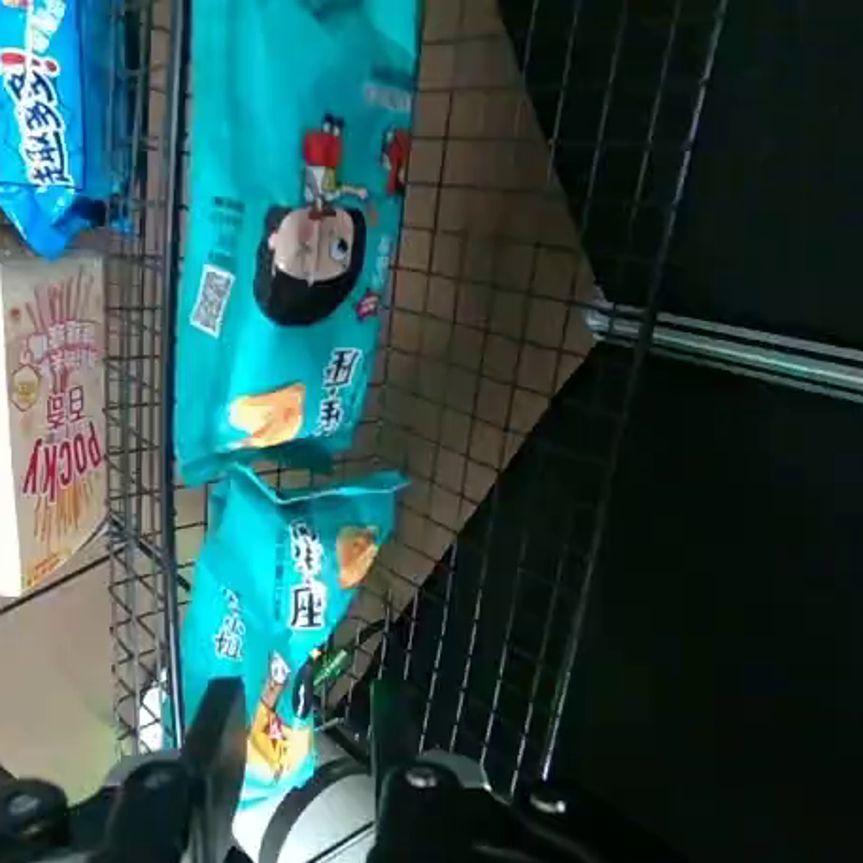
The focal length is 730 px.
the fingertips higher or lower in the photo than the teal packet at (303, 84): lower
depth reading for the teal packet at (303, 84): 15.0 cm
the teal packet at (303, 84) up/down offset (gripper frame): up: 13.1 cm
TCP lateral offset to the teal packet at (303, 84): left: 0.2 cm
